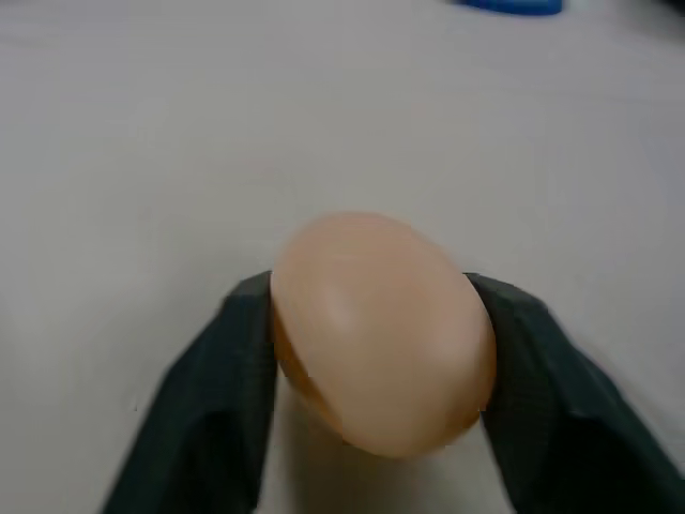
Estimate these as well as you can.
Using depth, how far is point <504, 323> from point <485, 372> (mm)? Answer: 9 mm.
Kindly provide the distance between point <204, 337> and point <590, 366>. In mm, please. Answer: 61 mm.
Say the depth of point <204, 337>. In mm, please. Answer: 68 mm.
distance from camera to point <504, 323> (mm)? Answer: 77 mm.
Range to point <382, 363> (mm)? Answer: 72 mm.
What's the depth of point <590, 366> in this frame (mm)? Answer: 64 mm.
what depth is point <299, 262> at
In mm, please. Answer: 84 mm.
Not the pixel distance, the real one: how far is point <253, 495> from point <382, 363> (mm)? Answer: 30 mm.
